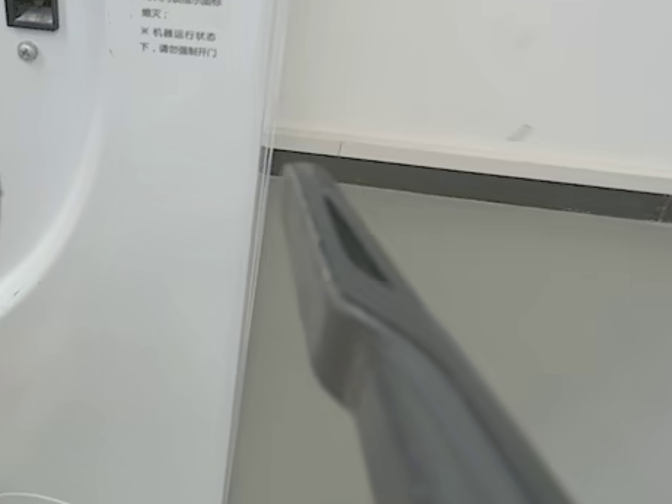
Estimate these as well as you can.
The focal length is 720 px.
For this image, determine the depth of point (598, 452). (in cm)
around 77.5 centimetres
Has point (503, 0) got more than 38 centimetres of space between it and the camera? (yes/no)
yes
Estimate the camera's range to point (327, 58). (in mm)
around 922 millimetres
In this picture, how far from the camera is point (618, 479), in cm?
around 75.5 centimetres
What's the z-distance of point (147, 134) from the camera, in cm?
around 28.6 centimetres
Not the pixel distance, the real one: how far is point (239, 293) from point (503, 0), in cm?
around 65.7 centimetres
